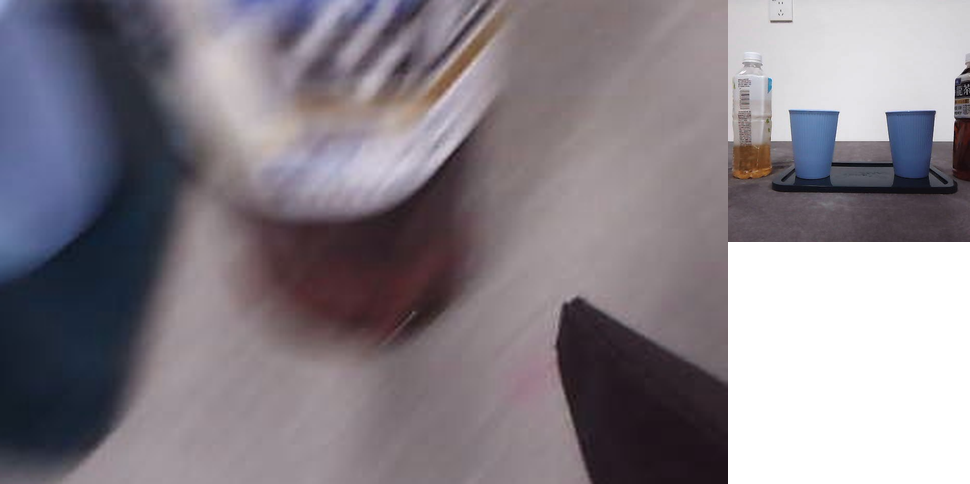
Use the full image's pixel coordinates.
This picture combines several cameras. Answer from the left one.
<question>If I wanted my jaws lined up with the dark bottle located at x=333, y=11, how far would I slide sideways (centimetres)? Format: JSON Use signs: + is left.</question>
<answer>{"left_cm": -1.0}</answer>
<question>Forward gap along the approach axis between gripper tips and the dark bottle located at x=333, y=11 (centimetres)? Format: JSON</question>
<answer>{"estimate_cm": 1.3}</answer>
